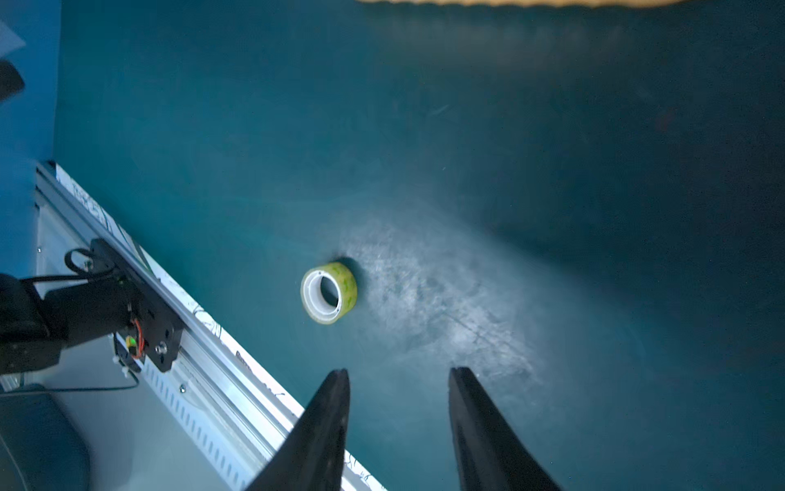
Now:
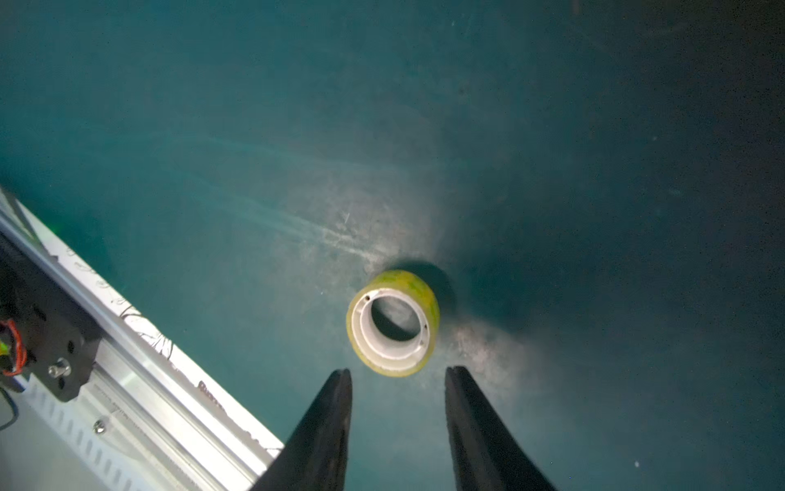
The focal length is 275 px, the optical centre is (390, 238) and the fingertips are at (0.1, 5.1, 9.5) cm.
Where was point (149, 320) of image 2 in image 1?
[208, 313]
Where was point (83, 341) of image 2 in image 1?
[173, 330]
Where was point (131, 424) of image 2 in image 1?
[200, 386]
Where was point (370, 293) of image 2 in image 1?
[312, 274]
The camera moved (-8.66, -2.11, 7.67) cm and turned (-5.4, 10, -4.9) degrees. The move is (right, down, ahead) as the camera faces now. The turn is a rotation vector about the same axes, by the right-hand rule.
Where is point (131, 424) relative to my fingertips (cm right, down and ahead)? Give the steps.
Same point in image 1: (200, 386)
Lens distortion: small
Corrected for the turn = (200, 386) rotated by (5.4, -10, 4.9) degrees = (117, 354)
Parallax in y = 354 - 424 = -70 px
Pixels from centre = 354 - 238 = 116 px
Depth = (focal length * move down - pixels from centre * move ahead) / parallax = (275 * (-2.11) - 116 * 7.67) / (-70) = (-580.25 - 889.72) / (-70) = -1469.97 / (-70) = 21.0 cm
Right of the camera ≈ -19.8 cm
Down from the camera ≈ 13.3 cm
Offset = (right, down, depth) - fingertips = (-19.8, 13.3, 21.0) - (0.1, 5.1, 9.5) = (-19.9, 8.2, 11.5) cm
Between the fingers? no
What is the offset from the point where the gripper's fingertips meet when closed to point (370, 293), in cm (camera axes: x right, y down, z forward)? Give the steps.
Same point in image 1: (312, 274)
Lens distortion: small
Corrected for the turn = (312, 274) rotated by (5.4, -10, 4.9) degrees = (256, 240)
Parallax in x = 256 - 370 = -114 px
Pixels from centre = 256 - 390 = -134 px
Depth = (focal length * move right - pixels from centre * move ahead) / parallax = (275 * (-8.66) - (-134) * 7.67) / (-114) = (-2381.5 - (-1027.78)) / (-114) = -1353.72 / (-114) = 11.9 cm
Right of the camera ≈ -0.8 cm
Down from the camera ≈ 2.2 cm
Offset = (right, down, depth) - fingertips = (-0.8, 2.2, 11.9) - (0.1, 5.1, 9.5) = (-0.9, -2.9, 2.4) cm
Between the fingers? no
